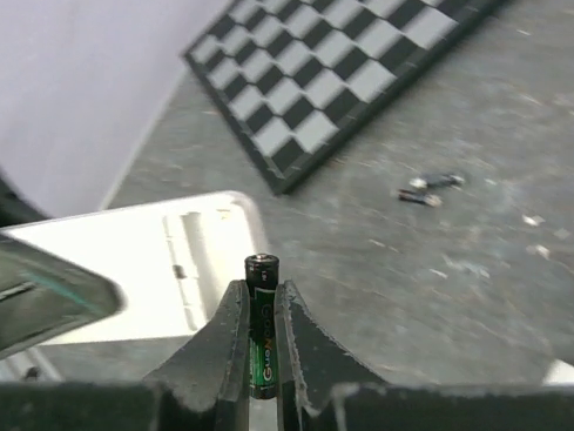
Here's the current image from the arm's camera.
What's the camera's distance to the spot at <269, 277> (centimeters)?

approximately 14 cm

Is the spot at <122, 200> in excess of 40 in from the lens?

nope

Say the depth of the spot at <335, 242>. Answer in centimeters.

approximately 46 cm

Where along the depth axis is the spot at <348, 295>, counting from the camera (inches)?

approximately 17 in

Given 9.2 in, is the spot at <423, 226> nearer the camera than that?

nope

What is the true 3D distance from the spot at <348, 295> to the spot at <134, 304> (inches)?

approximately 10 in

